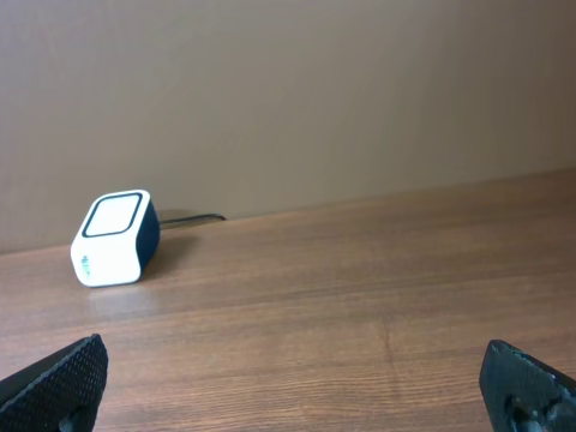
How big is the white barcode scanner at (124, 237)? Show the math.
True size ≈ 11.0 cm
Endpoints: (72, 244), (158, 233)
Size in the image = √((158 - 72)² + (244 - 233)²) = 87 px
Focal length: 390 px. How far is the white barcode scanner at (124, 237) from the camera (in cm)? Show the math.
Depth = focal length × true size / size in the image = 390 × 11.0 / 87 = 49.3 cm
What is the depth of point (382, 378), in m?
0.311
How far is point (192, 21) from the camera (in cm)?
52.1
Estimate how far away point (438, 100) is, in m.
0.570
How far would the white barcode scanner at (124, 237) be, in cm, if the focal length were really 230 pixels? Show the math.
Depth = focal length × true size / size in the image = 230 × 11.0 / 87 = 29.1 cm
